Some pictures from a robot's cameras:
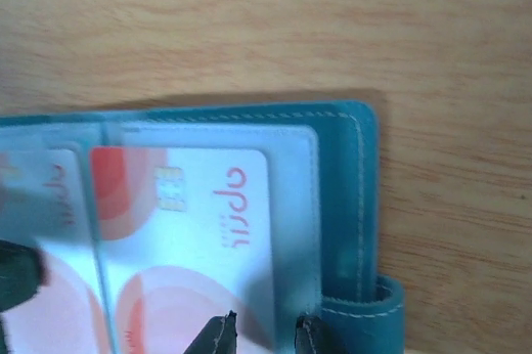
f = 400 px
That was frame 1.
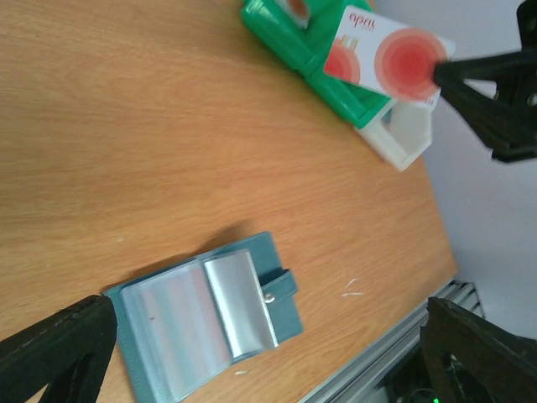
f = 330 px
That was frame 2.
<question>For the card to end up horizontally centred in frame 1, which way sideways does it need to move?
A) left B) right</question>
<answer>B</answer>
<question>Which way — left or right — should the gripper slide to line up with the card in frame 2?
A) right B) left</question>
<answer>A</answer>
